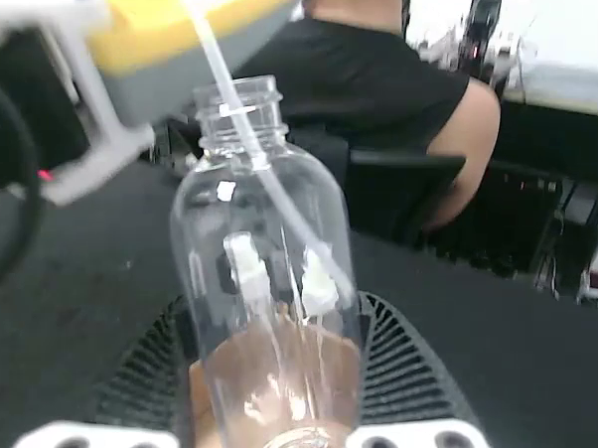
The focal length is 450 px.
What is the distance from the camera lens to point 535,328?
1.378 ft

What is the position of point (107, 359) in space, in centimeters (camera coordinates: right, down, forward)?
(-15.7, 11.1, 36.9)

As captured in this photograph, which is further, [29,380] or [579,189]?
[579,189]

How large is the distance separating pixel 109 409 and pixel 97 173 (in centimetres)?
5.2

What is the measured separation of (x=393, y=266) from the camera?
489 mm

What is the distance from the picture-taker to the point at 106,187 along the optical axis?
612mm

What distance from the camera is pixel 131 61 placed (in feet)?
0.296

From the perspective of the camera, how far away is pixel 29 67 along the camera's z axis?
82 mm

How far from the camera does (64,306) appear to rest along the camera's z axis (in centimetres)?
41.8

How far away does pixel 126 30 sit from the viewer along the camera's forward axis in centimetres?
8.6

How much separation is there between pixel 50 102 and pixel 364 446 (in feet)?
0.284

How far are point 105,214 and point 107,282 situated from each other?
5.33 inches

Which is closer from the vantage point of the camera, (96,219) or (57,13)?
(57,13)

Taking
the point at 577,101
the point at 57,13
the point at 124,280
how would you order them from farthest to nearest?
the point at 577,101 > the point at 124,280 > the point at 57,13

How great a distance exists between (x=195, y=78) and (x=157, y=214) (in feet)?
1.578

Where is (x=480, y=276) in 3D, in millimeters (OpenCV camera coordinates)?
(190, 55, 479)

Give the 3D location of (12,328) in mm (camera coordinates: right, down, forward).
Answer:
(-252, 92, 393)

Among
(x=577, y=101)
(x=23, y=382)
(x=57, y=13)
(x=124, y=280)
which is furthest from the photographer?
(x=577, y=101)

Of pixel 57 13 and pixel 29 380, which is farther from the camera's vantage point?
pixel 29 380

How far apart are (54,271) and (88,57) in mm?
437

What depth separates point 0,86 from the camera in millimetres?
83

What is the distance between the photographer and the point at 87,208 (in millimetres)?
565
